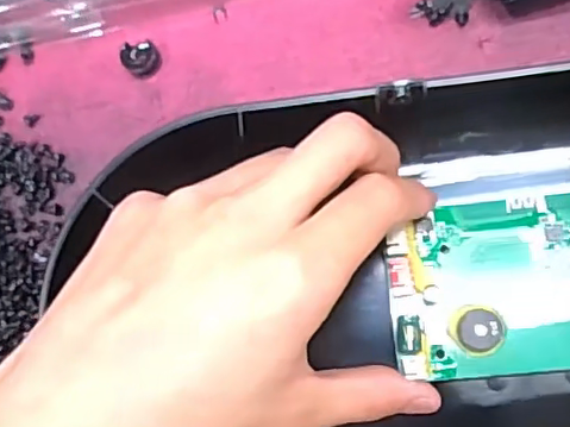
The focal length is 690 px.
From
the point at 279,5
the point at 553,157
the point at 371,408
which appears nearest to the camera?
the point at 371,408

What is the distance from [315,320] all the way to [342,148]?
0.05m

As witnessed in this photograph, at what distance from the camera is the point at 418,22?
0.27 metres

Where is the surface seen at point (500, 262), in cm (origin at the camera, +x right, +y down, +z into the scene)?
(7.5, 1.7, 24.2)

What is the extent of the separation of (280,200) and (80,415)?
8.0 centimetres

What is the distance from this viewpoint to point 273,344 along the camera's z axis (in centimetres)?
18.9

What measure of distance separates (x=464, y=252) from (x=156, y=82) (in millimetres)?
136

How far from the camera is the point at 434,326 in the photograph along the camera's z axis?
0.24 metres

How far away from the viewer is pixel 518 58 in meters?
0.26

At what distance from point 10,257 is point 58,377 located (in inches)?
3.86

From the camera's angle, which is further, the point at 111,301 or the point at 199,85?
the point at 199,85

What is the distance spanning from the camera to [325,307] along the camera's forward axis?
0.19 metres

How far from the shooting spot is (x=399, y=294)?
9.40 inches

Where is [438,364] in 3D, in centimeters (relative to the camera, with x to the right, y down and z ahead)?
(5.2, 5.2, 23.6)

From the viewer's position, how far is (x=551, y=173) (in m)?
0.25

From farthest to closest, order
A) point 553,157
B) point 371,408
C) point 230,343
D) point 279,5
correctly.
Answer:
point 279,5, point 553,157, point 371,408, point 230,343

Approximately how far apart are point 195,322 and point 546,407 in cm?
14.5

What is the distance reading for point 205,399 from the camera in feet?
0.61

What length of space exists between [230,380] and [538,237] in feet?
0.40

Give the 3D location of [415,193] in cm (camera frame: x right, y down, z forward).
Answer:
(4.2, -0.6, 22.3)

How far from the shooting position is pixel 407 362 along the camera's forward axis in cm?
23.2

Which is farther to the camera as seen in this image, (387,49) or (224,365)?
(387,49)

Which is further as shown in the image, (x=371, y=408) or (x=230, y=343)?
(x=371, y=408)
